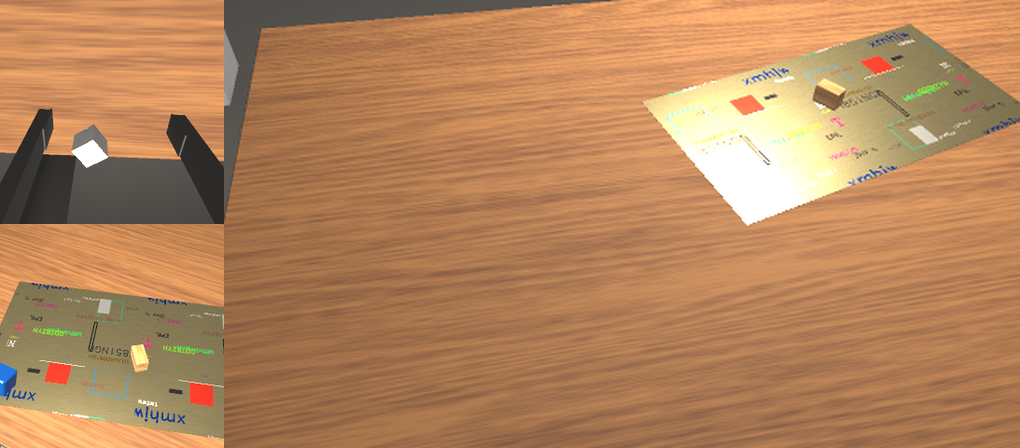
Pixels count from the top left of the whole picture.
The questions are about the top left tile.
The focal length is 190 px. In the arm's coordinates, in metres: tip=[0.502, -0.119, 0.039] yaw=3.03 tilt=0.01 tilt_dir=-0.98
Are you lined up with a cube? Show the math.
Cube: pixel (90, 146)
Where the gripper would land: (106, 76)
Gap right in the picture ≈ -0.011 m
Gap up in the picture ≈ -0.060 m
Picture right, in the arm's axes = (cos(yaw), sin(yaw)) = (cos(3.03), sin(3.03)) = (-0.994, 0.111)
Picture up, in the arm's axes = (-sin(yaw), cos(yaw)) = (-0.111, -0.994)
Move = gap right × picture right + gap up × picture up = -0.011 × (-0.994, 0.111) + (-0.060) × (-0.111, -0.994) = (0.018, 0.058) m
Target = tip + move = (0.502, -0.119) + (0.018, 0.058) = (0.520, -0.061) m
Length of the move = √(0.018² + 0.058²) = 0.061 m
Lined up (within 0.02 m)? 0.061 ≥ 0.02, so no
